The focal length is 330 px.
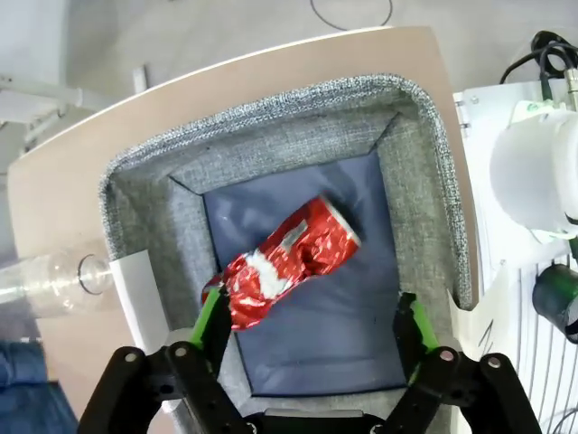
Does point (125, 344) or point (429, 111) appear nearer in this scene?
point (429, 111)

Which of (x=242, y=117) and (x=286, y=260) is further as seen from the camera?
(x=286, y=260)

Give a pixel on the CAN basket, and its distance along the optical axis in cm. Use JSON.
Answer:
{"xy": [272, 101], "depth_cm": 16.9}

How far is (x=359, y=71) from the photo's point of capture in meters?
0.26

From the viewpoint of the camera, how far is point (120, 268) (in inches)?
8.16

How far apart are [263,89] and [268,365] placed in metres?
0.26

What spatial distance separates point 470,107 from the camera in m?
0.34

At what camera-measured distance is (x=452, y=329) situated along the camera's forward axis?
0.560 ft

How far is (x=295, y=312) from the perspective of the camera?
0.943 feet

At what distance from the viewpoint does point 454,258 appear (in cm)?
15.7

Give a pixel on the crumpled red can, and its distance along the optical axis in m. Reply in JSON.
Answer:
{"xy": [289, 258], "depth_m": 0.236}

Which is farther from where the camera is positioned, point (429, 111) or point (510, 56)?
point (510, 56)

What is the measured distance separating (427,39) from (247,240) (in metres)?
0.24

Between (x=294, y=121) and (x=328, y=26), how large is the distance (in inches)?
43.36

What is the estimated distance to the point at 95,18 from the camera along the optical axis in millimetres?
1308

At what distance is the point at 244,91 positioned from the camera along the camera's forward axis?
28.0 centimetres

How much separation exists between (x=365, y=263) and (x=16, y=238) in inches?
19.63

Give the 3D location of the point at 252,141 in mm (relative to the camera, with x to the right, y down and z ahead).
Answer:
(-29, -62, 248)

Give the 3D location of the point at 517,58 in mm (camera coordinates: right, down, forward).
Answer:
(883, -631, 932)
